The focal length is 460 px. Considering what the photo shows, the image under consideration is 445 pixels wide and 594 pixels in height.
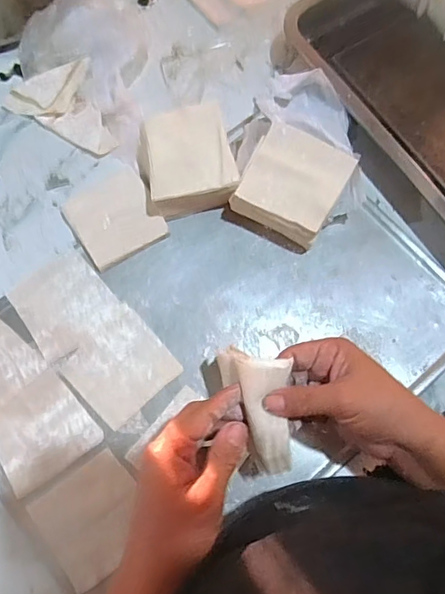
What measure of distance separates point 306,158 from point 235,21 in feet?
0.762

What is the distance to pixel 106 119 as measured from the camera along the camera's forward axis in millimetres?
517

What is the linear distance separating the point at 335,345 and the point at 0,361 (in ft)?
1.026

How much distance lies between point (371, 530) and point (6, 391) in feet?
1.118

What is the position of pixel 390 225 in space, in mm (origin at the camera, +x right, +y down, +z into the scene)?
(175, -74, 476)

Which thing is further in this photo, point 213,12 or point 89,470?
point 213,12

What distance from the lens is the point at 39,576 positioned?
393 mm

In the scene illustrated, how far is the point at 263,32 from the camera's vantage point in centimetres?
54.3

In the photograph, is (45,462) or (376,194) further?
(376,194)

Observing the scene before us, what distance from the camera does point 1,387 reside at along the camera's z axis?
1.415ft

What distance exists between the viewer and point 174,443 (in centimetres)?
30.3

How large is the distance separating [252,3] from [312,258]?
1.066 feet

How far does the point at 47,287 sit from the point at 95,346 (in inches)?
3.17

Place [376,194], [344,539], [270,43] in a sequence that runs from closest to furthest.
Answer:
1. [344,539]
2. [376,194]
3. [270,43]

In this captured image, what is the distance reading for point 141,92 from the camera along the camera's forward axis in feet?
1.728

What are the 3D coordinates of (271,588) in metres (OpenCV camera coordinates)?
(0.026, 0.154, 0.240)

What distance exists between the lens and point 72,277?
46.6 centimetres

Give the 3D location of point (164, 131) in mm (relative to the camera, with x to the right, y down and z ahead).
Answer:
(-57, -161, 449)

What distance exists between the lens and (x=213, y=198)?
0.447m

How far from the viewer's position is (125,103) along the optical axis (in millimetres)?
497

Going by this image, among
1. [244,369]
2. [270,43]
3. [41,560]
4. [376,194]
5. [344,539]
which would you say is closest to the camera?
[344,539]

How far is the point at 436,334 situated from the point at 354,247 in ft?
0.384

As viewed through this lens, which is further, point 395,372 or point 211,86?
point 211,86
